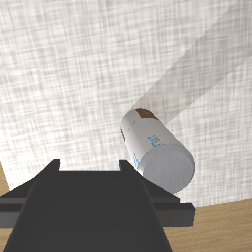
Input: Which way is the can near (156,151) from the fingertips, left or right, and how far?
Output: 5.8 cm to the right to line up with the can near (156,151).
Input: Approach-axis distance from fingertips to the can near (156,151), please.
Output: The can near (156,151) is 3.8 cm ahead.
